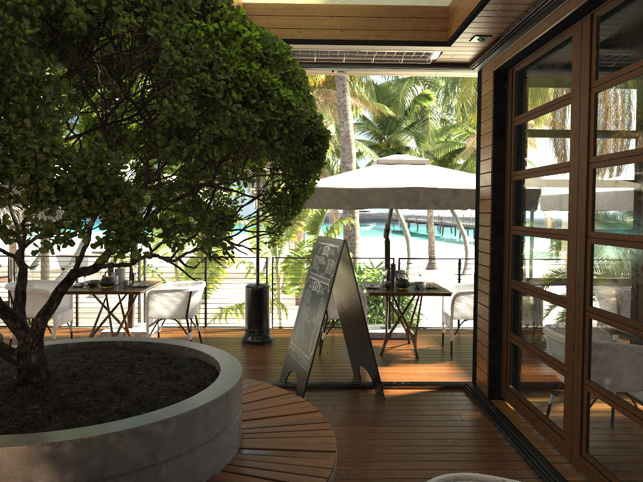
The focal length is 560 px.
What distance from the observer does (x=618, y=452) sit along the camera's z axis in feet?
10.0

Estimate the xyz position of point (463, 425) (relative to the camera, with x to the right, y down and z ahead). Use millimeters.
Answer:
(1091, 1496, 4272)

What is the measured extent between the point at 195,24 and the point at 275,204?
2.30 feet

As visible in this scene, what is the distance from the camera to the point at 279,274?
13846 mm

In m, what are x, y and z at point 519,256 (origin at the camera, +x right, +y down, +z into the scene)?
(1.60, 0.21, 4.51)

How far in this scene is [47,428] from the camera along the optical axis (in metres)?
2.09

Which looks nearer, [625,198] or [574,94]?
[625,198]

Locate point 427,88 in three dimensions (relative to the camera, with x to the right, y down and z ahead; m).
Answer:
(6.53, -8.74, 34.34)

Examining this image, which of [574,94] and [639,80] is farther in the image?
[574,94]

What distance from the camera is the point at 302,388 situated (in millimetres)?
4664

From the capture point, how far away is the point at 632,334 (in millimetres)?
2937

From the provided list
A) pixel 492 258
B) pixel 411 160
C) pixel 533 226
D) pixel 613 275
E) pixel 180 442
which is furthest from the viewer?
pixel 411 160

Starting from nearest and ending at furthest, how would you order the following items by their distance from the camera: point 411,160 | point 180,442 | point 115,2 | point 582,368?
point 115,2 < point 180,442 < point 582,368 < point 411,160

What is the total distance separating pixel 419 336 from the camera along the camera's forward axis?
24.0ft

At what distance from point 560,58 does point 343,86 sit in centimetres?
1023

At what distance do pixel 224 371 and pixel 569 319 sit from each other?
225 centimetres

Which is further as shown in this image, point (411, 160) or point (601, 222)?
point (411, 160)

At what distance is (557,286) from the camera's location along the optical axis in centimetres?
381

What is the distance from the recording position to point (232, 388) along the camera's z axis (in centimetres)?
248

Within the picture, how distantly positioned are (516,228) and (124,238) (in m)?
3.62

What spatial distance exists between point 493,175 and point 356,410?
229 centimetres

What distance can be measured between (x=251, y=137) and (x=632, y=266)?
2259 millimetres

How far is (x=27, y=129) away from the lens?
1357 millimetres
